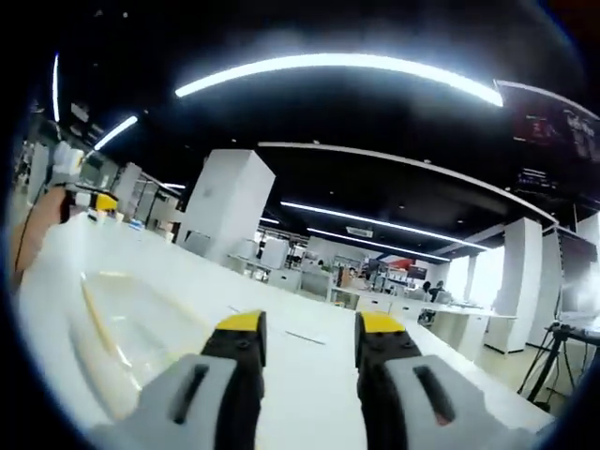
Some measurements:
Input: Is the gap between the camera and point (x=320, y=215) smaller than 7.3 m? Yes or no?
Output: Yes
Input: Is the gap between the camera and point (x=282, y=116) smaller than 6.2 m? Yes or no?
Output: Yes
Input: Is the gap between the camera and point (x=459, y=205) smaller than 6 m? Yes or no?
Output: Yes
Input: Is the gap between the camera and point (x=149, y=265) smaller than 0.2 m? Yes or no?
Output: No
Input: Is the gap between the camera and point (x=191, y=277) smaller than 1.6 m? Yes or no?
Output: Yes
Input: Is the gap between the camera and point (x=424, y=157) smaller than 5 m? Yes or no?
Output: Yes
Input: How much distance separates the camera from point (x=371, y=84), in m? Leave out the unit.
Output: 1.67
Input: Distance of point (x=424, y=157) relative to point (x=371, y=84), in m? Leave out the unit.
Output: 1.38
